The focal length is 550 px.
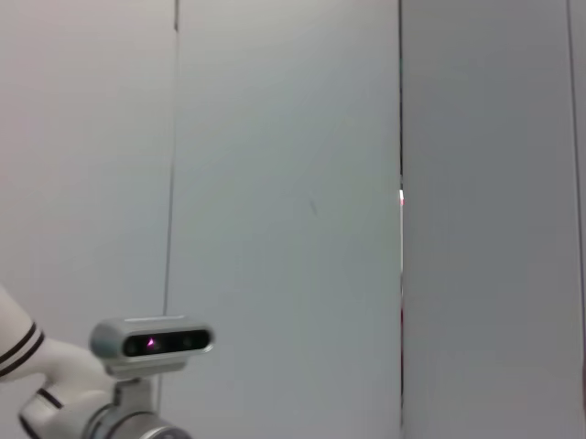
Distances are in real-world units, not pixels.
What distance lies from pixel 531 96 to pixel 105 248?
66.5cm

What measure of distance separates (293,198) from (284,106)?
16.5 centimetres

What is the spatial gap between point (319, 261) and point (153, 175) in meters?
0.316

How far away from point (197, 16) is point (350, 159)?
359 mm

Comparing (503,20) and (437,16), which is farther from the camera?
(437,16)

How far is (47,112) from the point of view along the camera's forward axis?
2.745 feet

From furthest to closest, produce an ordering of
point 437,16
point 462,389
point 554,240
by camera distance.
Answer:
point 437,16
point 462,389
point 554,240

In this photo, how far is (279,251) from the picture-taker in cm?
95.1

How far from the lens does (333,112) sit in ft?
3.316

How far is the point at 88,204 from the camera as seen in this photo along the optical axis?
2.776 feet

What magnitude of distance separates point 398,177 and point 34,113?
0.624 metres

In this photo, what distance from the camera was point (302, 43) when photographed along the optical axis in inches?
39.42

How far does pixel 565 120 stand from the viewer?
74.3 cm

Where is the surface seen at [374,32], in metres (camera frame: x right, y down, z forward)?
(0.141, -0.356, 1.054)

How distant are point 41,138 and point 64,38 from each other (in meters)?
0.161

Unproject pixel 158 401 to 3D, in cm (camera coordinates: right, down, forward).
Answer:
(-21.7, 28.1, 86.3)

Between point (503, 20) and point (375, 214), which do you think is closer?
point (503, 20)

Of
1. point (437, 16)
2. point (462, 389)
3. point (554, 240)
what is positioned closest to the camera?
point (554, 240)

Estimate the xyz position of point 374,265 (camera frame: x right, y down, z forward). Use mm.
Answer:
(138, 82, 1011)

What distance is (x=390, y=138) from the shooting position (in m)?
1.047

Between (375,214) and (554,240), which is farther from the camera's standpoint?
(375,214)

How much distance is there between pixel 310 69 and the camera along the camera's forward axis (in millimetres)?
1002

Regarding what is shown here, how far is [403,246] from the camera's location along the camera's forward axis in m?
1.034
